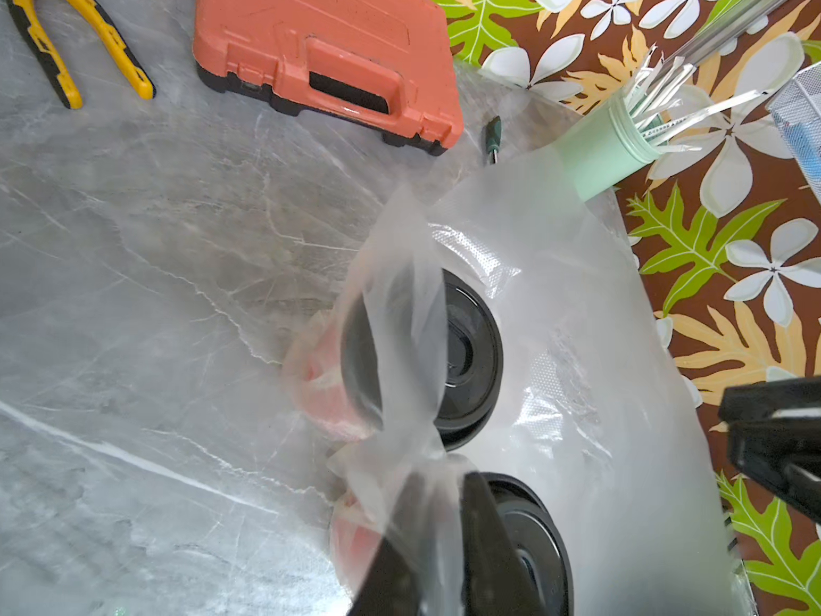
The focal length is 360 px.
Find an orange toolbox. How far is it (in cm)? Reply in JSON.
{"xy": [336, 47], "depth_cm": 34.9}
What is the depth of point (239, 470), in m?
0.26
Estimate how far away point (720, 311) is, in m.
0.62
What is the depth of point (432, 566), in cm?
6.7
